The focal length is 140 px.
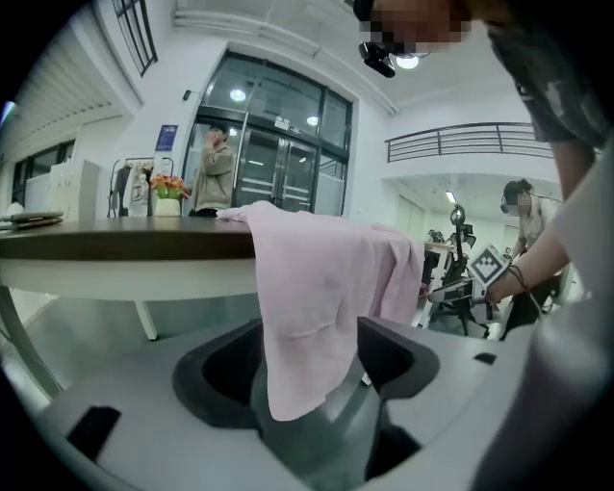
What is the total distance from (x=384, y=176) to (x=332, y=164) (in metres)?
1.644

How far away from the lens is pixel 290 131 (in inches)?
99.86

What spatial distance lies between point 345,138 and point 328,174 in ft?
4.257

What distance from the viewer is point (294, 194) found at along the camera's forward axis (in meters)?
3.000

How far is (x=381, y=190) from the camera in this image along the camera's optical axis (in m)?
3.873

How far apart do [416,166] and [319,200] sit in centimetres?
269.1

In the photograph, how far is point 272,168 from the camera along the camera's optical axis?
8.698 ft

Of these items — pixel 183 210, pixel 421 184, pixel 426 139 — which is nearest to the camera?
pixel 183 210

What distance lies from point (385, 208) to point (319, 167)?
2416mm

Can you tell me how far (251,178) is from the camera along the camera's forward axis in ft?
8.233

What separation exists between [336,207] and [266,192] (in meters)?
1.814

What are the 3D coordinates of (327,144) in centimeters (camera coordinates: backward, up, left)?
(-302.2, 237.5, -47.8)

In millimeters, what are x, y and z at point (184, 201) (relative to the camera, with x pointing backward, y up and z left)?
(-2056, 767, 2134)

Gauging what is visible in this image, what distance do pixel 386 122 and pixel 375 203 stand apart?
2801 millimetres

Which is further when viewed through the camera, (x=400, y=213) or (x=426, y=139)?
(x=400, y=213)

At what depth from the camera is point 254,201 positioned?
8.641 ft

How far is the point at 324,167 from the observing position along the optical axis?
10.778ft

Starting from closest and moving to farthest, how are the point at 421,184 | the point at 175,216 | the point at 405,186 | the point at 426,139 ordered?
the point at 175,216 → the point at 426,139 → the point at 421,184 → the point at 405,186

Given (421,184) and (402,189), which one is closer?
(421,184)

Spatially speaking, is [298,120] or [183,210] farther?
[298,120]

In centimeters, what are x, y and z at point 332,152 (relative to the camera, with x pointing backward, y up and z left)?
(-314.9, 224.9, -60.7)

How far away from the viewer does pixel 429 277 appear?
1.796 meters

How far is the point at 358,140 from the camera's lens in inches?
123.70
